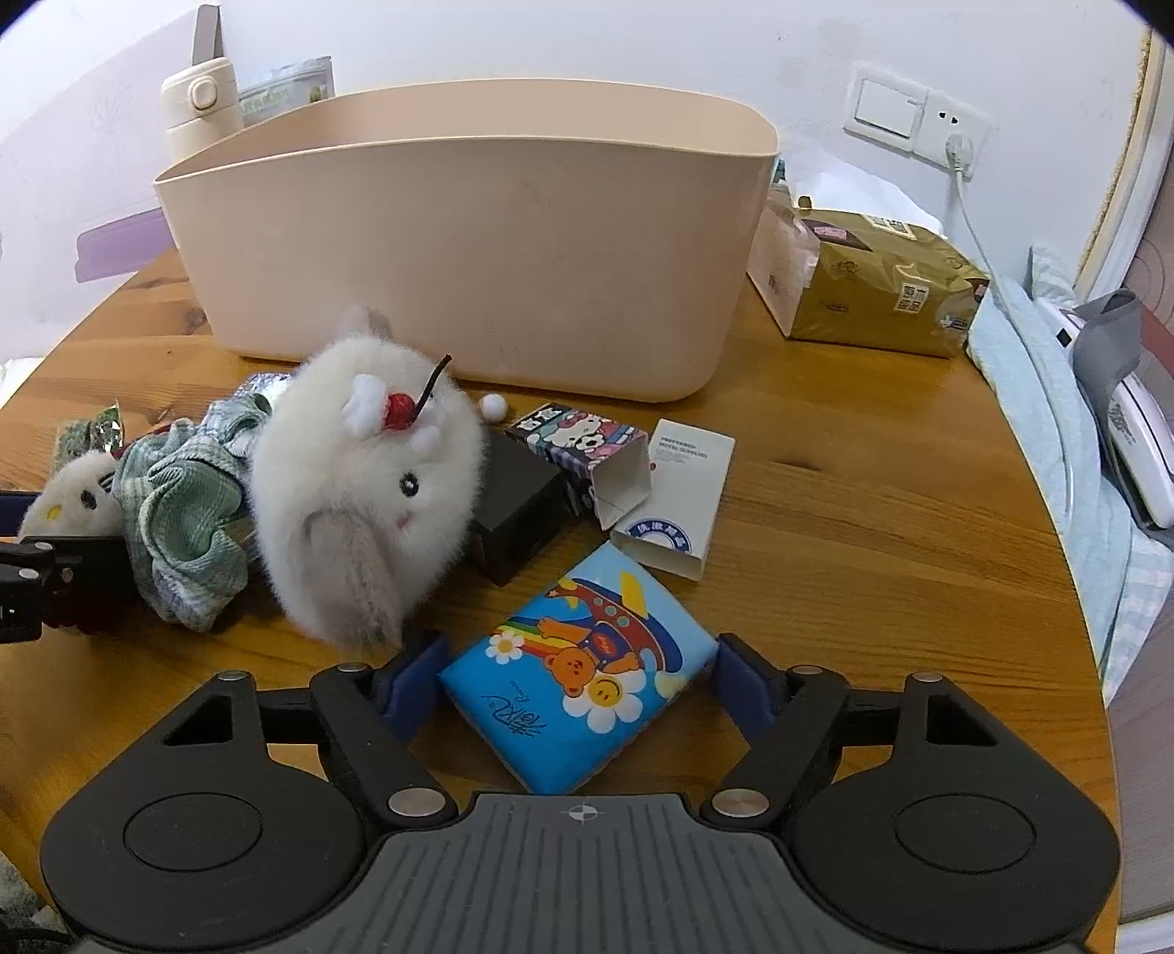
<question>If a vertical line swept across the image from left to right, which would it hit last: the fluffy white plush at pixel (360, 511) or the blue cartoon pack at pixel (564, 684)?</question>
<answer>The blue cartoon pack</answer>
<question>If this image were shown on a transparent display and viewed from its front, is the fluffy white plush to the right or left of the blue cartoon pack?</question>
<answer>Left</answer>
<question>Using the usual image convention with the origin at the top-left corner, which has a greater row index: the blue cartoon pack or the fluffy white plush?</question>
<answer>The blue cartoon pack</answer>
